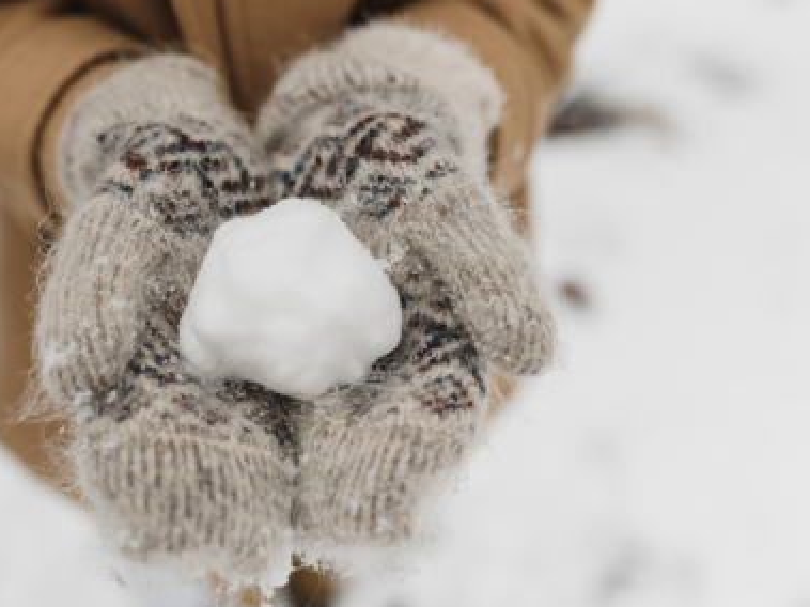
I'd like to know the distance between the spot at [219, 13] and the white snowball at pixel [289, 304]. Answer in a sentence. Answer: The vector from the spot at [219, 13] to the white snowball at pixel [289, 304] has a length of 15 centimetres.
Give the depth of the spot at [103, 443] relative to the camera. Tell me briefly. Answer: The depth at the spot at [103, 443] is 31 centimetres.
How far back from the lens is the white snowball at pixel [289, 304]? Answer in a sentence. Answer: The depth of the white snowball at pixel [289, 304] is 37 centimetres.
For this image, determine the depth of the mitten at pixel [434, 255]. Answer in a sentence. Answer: The mitten at pixel [434, 255] lies at roughly 36 centimetres from the camera.
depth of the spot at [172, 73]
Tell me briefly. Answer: The depth of the spot at [172, 73] is 42 centimetres.
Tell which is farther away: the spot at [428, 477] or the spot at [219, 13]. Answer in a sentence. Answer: Between the spot at [219, 13] and the spot at [428, 477], the one that lies farther from the camera is the spot at [219, 13].
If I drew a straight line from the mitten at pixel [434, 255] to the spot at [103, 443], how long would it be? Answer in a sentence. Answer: Going straight from the mitten at pixel [434, 255] to the spot at [103, 443] covers 14 centimetres.
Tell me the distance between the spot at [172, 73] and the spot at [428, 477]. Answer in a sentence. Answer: A string stretched from the spot at [172, 73] to the spot at [428, 477] would measure 22 centimetres.
